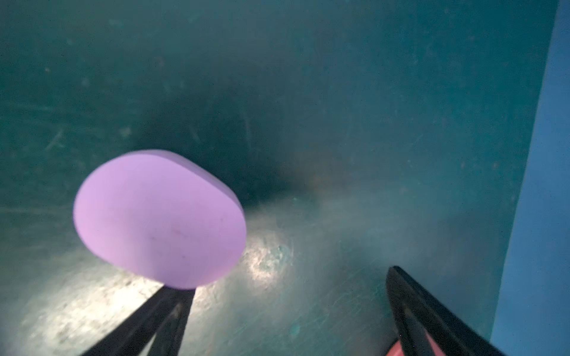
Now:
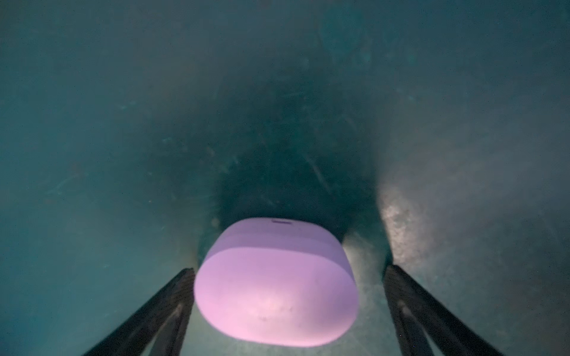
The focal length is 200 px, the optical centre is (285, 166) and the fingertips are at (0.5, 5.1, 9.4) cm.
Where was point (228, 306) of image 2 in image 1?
[118, 209]
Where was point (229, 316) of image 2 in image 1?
[110, 221]
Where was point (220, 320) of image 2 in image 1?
[94, 221]
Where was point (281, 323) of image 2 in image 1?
[167, 247]
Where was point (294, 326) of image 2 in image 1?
[178, 254]
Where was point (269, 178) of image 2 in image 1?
[206, 116]
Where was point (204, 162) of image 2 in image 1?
[148, 67]
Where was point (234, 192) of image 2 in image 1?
[164, 112]
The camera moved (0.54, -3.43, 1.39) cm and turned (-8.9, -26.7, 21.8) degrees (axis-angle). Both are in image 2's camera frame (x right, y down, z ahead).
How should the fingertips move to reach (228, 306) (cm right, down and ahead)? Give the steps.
Same point in image 1: (118, 209)
Lens distortion: small
Without the rotation = (118, 209) rotated by (8.9, 26.7, -21.8) degrees = (254, 203)
Shift in y = 203 - 306 = -103 px
Pixels from centre = 203 - 166 = 37 px
Depth = (focal length * move down - pixels from centre * move ahead) / shift = (200 * (-3.43) - 37 * 1.39) / (-103) = (-686 - 51.43) / (-103) = -737.43 / (-103) = 7.2 cm
Right of the camera: about -2.0 cm
Down from the camera: about 4.7 cm
Offset = (right, down, depth) - fingertips = (-2.0, 4.7, 7.2) - (0.5, 5.1, 9.4) = (-2.5, -0.4, -2.2) cm
Would the fingertips close on that exact spot? maybe
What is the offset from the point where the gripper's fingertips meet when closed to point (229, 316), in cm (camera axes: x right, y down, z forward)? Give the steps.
Same point in image 1: (110, 221)
Lens distortion: small
Without the rotation = (110, 221) rotated by (8.9, 26.7, -21.8) degrees = (253, 212)
Shift in y = 212 - 316 = -104 px
Pixels from centre = 212 - 166 = 46 px
Depth = (focal length * move down - pixels from centre * move ahead) / shift = (200 * (-3.43) - 46 * 1.39) / (-104) = (-686 - 63.94) / (-104) = -749.94 / (-104) = 7.2 cm
Right of the camera: about -2.0 cm
Down from the camera: about 5.1 cm
Offset = (right, down, depth) - fingertips = (-2.0, 5.1, 7.2) - (0.5, 5.1, 9.4) = (-2.5, 0.0, -2.2) cm
Would the fingertips close on that exact spot? maybe
